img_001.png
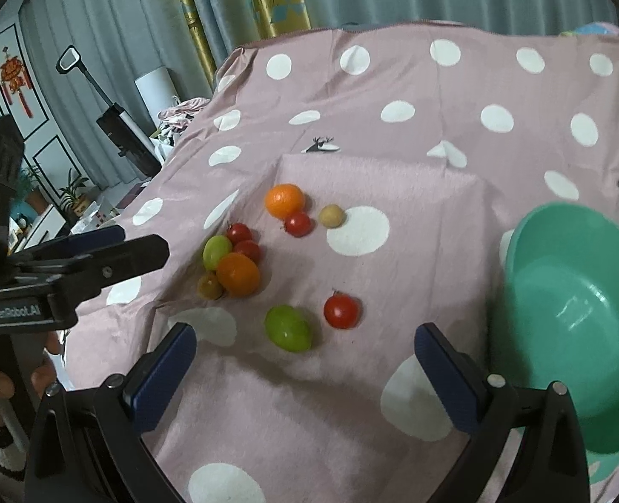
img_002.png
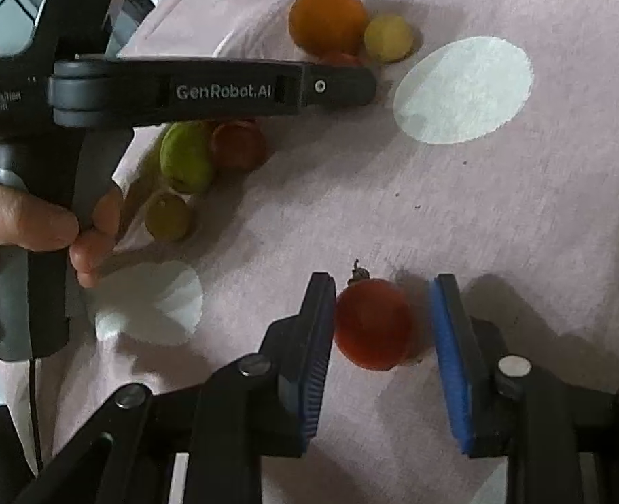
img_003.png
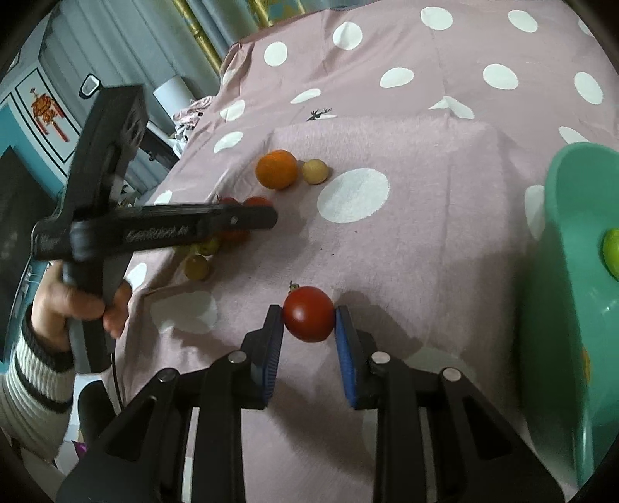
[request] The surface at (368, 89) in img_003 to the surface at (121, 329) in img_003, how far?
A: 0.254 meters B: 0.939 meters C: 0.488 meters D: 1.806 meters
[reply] C
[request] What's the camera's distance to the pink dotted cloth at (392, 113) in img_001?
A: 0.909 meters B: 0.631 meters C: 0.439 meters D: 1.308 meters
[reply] C
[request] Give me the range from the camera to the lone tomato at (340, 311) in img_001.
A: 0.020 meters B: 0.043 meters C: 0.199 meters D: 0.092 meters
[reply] C
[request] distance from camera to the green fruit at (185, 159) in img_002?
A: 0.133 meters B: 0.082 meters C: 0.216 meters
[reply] C
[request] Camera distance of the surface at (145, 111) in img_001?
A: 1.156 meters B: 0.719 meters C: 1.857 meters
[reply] A
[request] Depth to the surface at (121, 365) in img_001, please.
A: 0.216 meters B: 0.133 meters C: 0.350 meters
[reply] A
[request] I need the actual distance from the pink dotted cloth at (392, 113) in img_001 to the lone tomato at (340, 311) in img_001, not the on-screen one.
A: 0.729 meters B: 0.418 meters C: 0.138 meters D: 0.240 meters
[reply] B
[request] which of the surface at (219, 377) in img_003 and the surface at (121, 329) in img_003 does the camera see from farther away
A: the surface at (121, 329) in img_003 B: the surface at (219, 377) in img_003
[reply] A
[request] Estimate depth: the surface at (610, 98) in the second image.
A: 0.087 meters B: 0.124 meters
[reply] B
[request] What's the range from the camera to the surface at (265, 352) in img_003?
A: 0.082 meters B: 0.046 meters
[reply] A
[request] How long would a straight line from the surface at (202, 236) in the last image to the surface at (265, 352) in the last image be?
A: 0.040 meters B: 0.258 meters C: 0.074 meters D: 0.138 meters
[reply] C
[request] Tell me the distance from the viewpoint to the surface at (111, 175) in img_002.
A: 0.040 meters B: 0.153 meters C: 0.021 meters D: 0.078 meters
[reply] B
